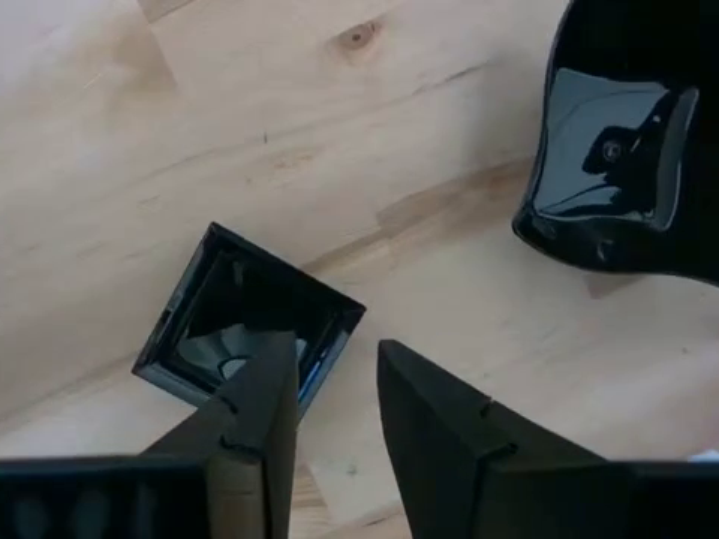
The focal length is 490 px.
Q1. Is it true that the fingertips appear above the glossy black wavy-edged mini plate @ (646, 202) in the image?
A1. No

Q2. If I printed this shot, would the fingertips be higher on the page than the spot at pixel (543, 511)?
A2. Yes

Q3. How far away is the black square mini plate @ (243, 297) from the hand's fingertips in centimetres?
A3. 7.1 cm

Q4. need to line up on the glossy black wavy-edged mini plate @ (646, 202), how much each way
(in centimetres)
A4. Right by 11.6 cm; up by 2.0 cm

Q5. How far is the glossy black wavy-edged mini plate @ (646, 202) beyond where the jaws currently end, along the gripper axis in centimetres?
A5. 7.5 cm

